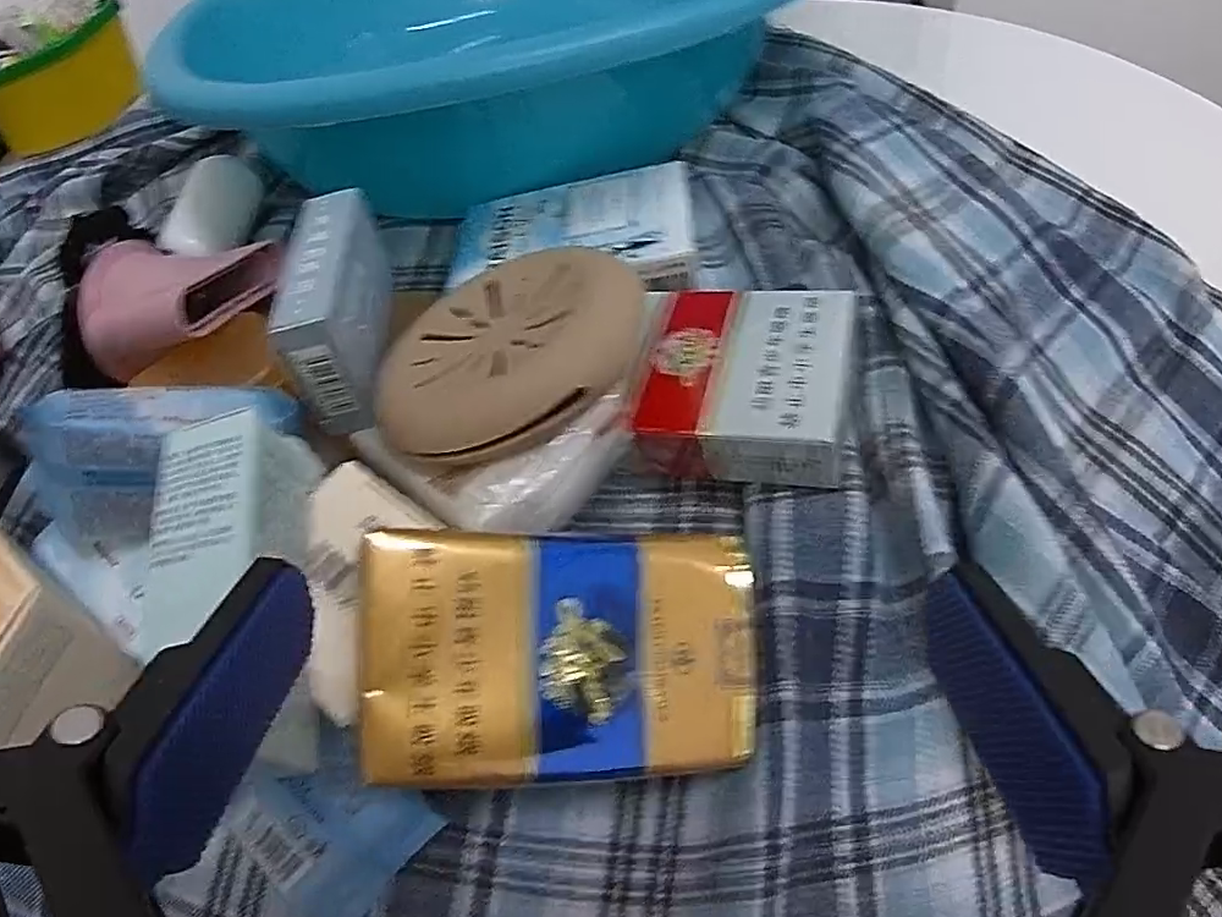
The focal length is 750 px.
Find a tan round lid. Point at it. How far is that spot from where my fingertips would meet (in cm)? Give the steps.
Where the fingertips would meet: pixel (616, 560), depth ≈ 12.9 cm
Tan round lid: pixel (502, 360), depth ≈ 18.6 cm
Forward = object depth - fingertip depth = 18.6 - 12.9 = 5.7 cm
Right of the fingertips ≈ -2.8 cm
Down from the fingertips ≈ -3.5 cm
Distance = sqrt(forward^2 + right^2 + down^2) = sqrt(5.7^2 + (-2.8)^2 + (-3.5)^2) = 7.3 cm
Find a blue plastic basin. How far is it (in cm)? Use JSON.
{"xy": [550, 1], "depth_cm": 44.9}
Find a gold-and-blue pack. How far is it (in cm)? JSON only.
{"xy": [508, 658], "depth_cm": 13.8}
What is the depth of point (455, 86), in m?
0.211
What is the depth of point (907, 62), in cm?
39.2
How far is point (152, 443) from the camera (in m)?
0.178
